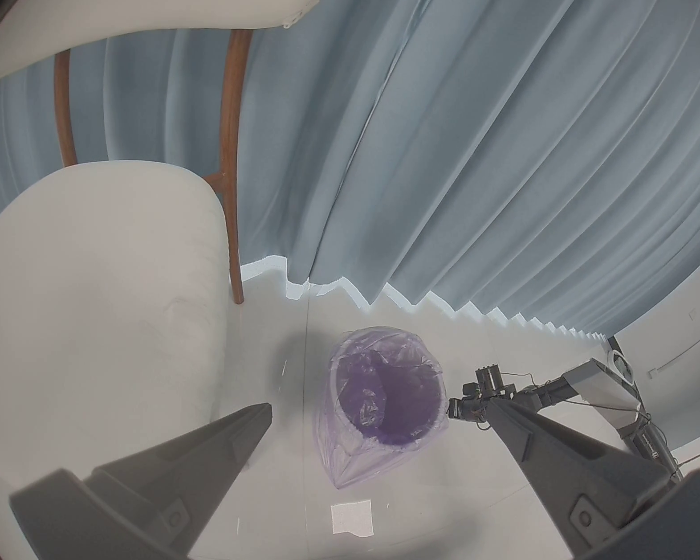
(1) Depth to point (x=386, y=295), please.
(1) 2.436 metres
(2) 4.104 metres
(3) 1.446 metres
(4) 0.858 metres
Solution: (4)
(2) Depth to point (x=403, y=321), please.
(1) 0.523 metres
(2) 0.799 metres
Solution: (2)
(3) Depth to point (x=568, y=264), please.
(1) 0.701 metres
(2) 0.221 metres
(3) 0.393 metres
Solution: (1)
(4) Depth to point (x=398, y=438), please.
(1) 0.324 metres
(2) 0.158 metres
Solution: (1)
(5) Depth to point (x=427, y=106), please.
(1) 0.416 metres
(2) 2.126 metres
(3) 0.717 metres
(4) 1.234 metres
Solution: (1)
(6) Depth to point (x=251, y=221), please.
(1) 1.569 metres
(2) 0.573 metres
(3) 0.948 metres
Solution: (2)
